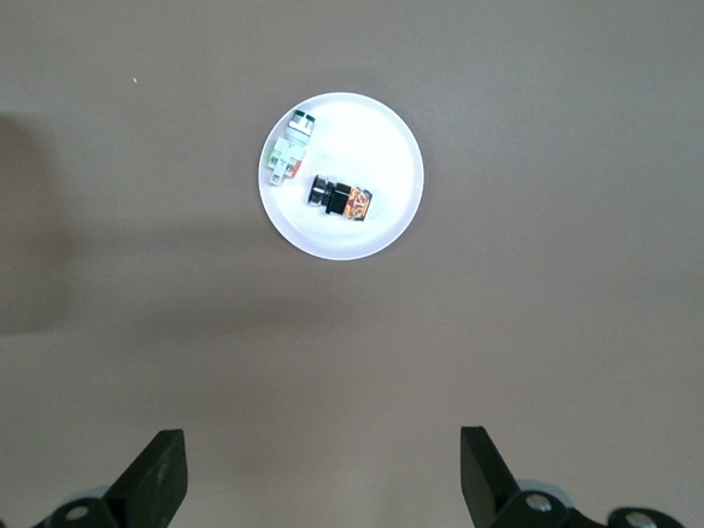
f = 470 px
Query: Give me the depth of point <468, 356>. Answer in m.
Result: 0.583 m
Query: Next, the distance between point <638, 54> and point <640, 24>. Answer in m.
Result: 0.031 m
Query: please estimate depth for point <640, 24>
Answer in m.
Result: 0.511 m
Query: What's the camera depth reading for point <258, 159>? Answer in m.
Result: 0.533 m
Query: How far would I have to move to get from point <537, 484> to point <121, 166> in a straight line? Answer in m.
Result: 0.660 m
